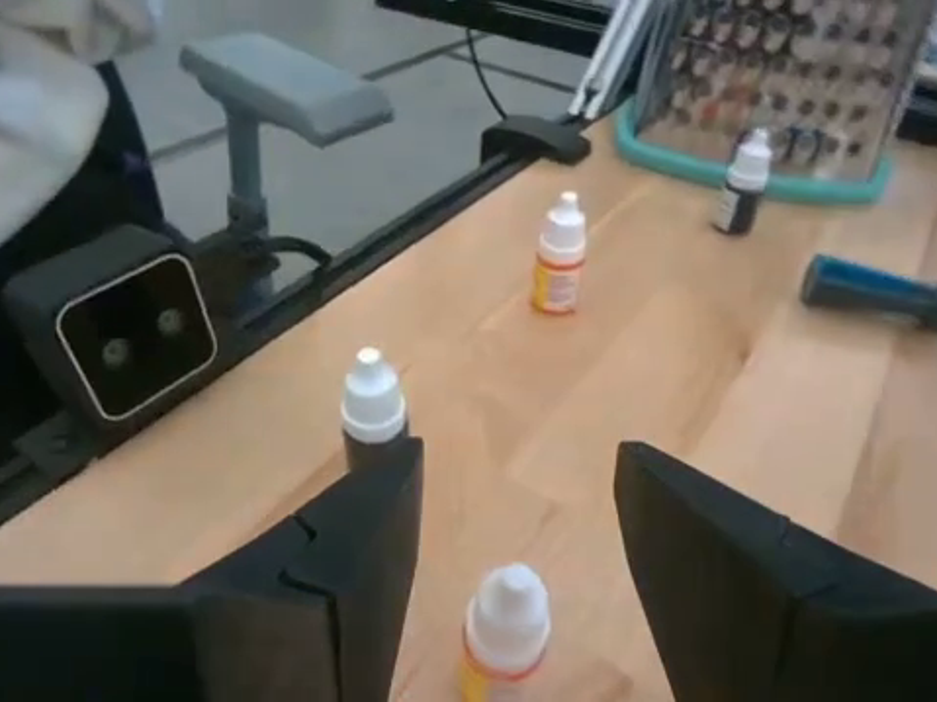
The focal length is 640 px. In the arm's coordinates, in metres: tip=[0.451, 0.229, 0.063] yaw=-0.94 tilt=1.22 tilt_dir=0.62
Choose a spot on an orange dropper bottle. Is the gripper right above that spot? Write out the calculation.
Orange dropper bottle: at (507, 628)
Where the gripper would land: (520, 547)
Gap right in the picture ≈ -0.002 m
Gap up in the picture ≈ -0.013 m
Picture right, in the arm's axes = (cos(yaw), sin(yaw)) = (cos(-0.94), sin(-0.94)) = (0.590, -0.808)
Picture up, in the arm's axes = (-sin(yaw), cos(yaw)) = (0.808, 0.590)
Move = gap right · picture right + gap up · picture up = -0.002 · (0.590, -0.808) + (-0.013) · (0.808, 0.590) = (-0.012, -0.006) m
Target = tip + move = (0.451, 0.229) + (-0.012, -0.006) = (0.439, 0.223) m
Length of the move = √((-0.012)² + (-0.006)²) = 0.013 m
Lined up (within 0.02 m)? 0.013 < 0.02, so yes
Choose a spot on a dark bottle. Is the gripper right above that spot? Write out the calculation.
Dark bottle: at (370, 407)
Where the gripper would land: (520, 547)
Gap right in the picture ≈ -0.036 m
Gap up in the picture ≈ 0.047 m
Picture right, in the arm's axes = (cos(yaw), sin(yaw)) = (cos(-0.94), sin(-0.94)) = (0.590, -0.808)
Picture up, in the arm's axes = (-sin(yaw), cos(yaw)) = (0.808, 0.590)
Move = gap right · picture right + gap up · picture up = -0.036 · (0.590, -0.808) + 0.047 · (0.808, 0.590) = (0.017, 0.057) m
Target = tip + move = (0.451, 0.229) + (0.017, 0.057) = (0.468, 0.286) m
Length of the move = √(0.017² + 0.057²) = 0.059 m
Lined up (within 0.02 m)? 0.059 ≥ 0.02, so no
